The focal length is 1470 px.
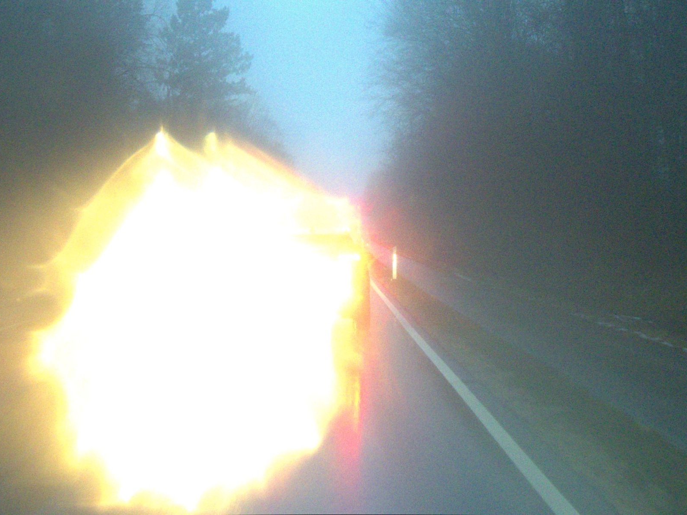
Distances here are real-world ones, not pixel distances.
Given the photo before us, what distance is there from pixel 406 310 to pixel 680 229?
22.1 metres

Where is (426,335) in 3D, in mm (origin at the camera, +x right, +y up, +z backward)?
(1195, -1114, -21127)

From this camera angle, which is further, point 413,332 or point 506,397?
point 413,332

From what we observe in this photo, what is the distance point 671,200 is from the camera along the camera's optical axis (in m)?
41.4

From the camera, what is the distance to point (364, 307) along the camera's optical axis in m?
21.0

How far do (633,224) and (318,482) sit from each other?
72.8 ft

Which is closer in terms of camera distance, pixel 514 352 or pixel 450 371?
pixel 450 371

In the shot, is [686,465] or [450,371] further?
[450,371]

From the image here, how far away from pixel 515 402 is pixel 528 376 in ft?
5.93

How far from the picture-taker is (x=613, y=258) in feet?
140

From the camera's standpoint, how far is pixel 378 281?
21.1 metres

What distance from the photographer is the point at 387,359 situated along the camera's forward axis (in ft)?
69.1

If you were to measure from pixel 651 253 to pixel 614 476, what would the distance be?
3265cm

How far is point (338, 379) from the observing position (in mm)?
21059

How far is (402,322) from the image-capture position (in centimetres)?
2092

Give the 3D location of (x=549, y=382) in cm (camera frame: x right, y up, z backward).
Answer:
(212, -128, -1515)

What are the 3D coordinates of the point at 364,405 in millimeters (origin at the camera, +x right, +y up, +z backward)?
(301, -2114, -21100)

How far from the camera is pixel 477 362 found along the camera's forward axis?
57.5ft

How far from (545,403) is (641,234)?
2823 cm

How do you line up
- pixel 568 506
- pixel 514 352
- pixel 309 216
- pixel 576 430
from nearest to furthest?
pixel 568 506
pixel 576 430
pixel 514 352
pixel 309 216

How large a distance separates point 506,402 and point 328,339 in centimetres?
756

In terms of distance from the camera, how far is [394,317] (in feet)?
68.2

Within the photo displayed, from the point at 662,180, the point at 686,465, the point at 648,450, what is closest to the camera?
the point at 686,465
